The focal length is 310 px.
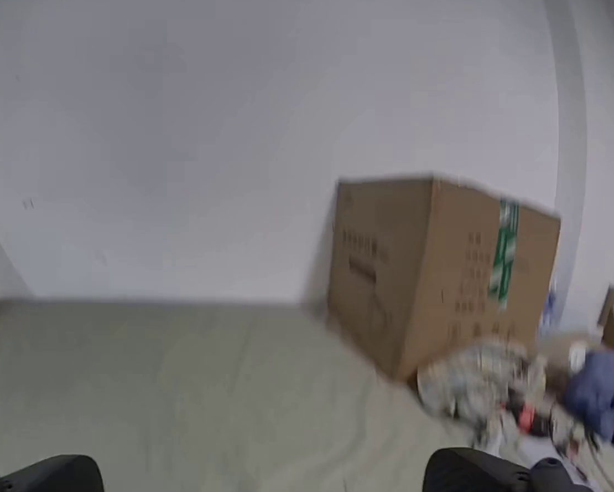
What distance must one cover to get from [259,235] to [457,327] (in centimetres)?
76.0

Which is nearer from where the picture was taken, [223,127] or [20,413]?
[20,413]

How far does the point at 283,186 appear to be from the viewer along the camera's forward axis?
1173 millimetres

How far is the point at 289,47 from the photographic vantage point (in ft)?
3.54

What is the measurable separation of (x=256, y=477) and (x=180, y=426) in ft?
0.59

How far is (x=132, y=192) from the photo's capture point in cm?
103.1

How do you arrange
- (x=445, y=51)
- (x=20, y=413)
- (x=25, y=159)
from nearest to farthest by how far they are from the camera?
(x=20, y=413) → (x=25, y=159) → (x=445, y=51)

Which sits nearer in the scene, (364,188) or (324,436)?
(324,436)

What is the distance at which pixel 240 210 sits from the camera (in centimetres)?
114.6

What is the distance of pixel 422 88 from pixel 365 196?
2.214ft

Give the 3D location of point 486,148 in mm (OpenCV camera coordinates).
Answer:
(878, -505, 1369)

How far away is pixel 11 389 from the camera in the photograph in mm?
423

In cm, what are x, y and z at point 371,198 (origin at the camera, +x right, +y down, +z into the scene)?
(19.7, -14.8, 94.7)

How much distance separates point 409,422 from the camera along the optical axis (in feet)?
1.84

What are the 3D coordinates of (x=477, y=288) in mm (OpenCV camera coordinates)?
(431, 90, 722)

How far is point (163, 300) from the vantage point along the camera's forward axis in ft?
3.64

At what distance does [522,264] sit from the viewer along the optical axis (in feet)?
2.48

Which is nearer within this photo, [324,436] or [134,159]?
[324,436]

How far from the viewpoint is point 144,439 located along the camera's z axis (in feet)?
1.36

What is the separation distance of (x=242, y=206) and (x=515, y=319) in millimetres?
982

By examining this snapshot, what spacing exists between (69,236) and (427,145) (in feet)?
4.92

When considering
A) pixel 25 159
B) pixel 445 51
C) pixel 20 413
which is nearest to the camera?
pixel 20 413

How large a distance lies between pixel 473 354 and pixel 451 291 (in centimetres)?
17.3
